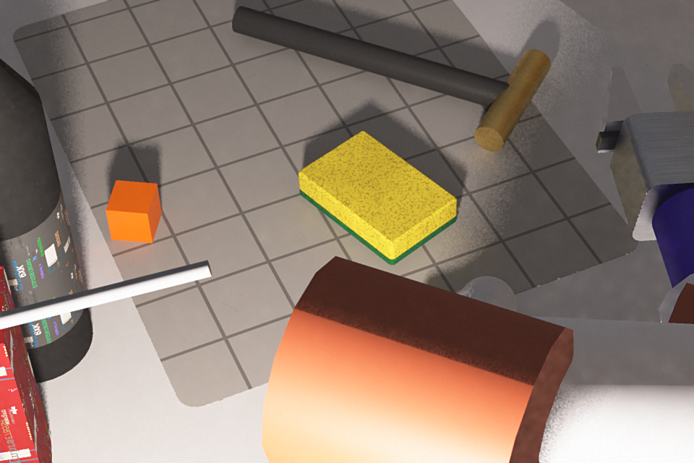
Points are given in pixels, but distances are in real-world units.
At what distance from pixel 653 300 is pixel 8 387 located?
0.505m

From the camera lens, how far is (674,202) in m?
0.986

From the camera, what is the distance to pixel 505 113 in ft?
4.407

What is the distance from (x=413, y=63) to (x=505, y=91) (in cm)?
8.8

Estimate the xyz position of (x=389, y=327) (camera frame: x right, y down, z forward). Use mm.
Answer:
(19, 43, 710)

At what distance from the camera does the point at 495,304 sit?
3.870ft

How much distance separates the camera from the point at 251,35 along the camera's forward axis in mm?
1449

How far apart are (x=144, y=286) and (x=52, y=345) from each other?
1.858 feet

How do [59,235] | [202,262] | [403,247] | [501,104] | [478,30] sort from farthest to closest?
[478,30] > [501,104] > [403,247] > [59,235] > [202,262]

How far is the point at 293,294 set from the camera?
124.5cm

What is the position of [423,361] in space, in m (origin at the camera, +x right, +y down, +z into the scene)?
(0.033, 0.057, 0.698)

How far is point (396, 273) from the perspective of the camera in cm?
125.7

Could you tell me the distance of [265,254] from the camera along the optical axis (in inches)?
50.19

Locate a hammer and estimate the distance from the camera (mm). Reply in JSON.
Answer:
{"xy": [411, 69], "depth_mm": 1391}

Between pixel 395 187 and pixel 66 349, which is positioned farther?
pixel 395 187

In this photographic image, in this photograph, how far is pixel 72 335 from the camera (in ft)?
3.875

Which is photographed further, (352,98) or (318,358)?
(352,98)

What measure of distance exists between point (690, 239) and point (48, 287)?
45.3 cm
